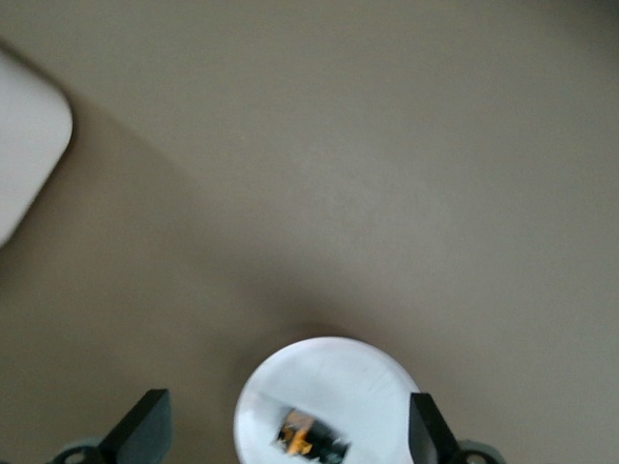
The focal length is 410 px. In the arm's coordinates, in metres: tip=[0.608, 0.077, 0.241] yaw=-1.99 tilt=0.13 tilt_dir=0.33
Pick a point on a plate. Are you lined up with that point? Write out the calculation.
Plate: at (339, 379)
Going straight down, the gripper lands at: (329, 309)
Offset right in the image ≈ 0.008 m
Offset up in the image ≈ -0.071 m
Image right, in the arm's axes = (cos(yaw), sin(yaw)) = (cos(-1.99), sin(-1.99)) = (-0.407, -0.913)
Image up, in the arm's axes = (-sin(yaw), cos(yaw)) = (0.913, -0.407)
Move = offset right · image right + offset up · image up = 0.008 · (-0.407, -0.913) + (-0.071) · (0.913, -0.407) = (-0.068, 0.022) m
Target = tip + move = (0.608, 0.077) + (-0.068, 0.022) = (0.540, 0.099) m
Distance to move = √((-0.068)² + 0.022²) = 0.071 m
Lined up (within 0.02 m)? 0.071 ≥ 0.02, so no
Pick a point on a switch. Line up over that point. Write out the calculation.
Switch: at (311, 439)
Going straight down, the gripper lands at: (329, 309)
Offset right in the image ≈ -0.017 m
Offset up in the image ≈ -0.117 m
Image right, in the arm's axes = (cos(yaw), sin(yaw)) = (cos(-1.99), sin(-1.99)) = (-0.407, -0.913)
Image up, in the arm's axes = (-sin(yaw), cos(yaw)) = (0.913, -0.407)
Move = offset right · image right + offset up · image up = -0.017 · (-0.407, -0.913) + (-0.117) · (0.913, -0.407) = (-0.100, 0.063) m
Target = tip + move = (0.608, 0.077) + (-0.100, 0.063) = (0.508, 0.140) m
Distance to move = √((-0.100)² + 0.063²) = 0.118 m
Already lined up (within 0.02 m)? 0.118 ≥ 0.02, so no
